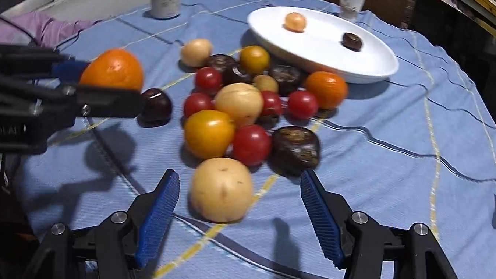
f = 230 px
**A list of the two items meant to run from left to right was accidentally written right to left. Which item heads that mistaken list, the paper cup or the pale yellow fruit at [222, 189]?**
the paper cup

**To centre the paper cup in the frame, would a right or left pan of the camera help?**
right

**With only the camera's flash as light, would the pale yellow fruit at [222, 189] receive more flash light than the paper cup?**
yes

